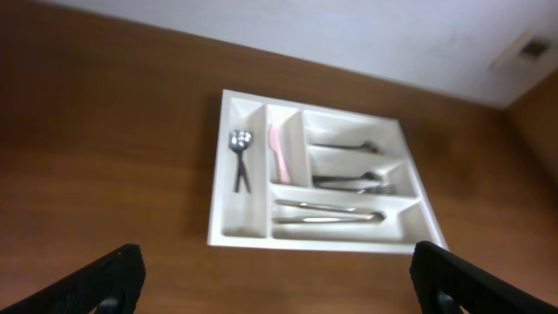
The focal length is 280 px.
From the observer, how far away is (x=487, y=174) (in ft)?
2.546

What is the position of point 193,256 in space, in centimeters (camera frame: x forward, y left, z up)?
(44.3, 13.5, -15.6)

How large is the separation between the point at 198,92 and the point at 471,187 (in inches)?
28.30

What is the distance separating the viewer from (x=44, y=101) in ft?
1.696

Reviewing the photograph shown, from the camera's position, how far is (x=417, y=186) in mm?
604

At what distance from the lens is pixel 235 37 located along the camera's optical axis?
76.8 cm

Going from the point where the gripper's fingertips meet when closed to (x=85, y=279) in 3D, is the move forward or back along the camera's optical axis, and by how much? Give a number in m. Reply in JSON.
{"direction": "back", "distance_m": 0.026}

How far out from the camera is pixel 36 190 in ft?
1.409

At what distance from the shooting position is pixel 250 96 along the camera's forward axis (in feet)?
2.011

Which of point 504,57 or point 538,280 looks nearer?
point 538,280

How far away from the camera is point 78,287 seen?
6.6cm

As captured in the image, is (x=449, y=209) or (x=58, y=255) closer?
(x=58, y=255)

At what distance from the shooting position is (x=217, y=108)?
62.9cm

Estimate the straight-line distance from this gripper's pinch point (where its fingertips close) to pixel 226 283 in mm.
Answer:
384

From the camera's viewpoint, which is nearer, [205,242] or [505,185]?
[205,242]

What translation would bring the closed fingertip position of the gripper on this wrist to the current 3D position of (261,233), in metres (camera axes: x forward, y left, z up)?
(0.371, 0.030, -0.091)

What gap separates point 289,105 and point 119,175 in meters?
0.361

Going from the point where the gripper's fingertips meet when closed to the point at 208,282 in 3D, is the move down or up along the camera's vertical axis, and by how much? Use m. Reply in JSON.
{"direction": "down", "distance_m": 0.156}

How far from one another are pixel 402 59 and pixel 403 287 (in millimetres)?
648

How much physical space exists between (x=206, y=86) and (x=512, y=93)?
3.440 feet

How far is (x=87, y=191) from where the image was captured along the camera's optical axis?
45.1 cm

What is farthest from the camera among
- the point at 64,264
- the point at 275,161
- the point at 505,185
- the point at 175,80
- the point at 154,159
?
the point at 505,185

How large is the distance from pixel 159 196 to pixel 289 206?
9.08 inches

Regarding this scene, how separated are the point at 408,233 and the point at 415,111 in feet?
1.404

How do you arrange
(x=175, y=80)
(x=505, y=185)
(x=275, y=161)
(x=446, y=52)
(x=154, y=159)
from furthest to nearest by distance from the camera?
(x=446, y=52) > (x=505, y=185) > (x=175, y=80) > (x=275, y=161) > (x=154, y=159)

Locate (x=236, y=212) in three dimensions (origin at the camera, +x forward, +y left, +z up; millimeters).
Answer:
(502, 77, -97)

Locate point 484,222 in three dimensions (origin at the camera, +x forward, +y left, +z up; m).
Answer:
(0.666, -0.486, -0.155)
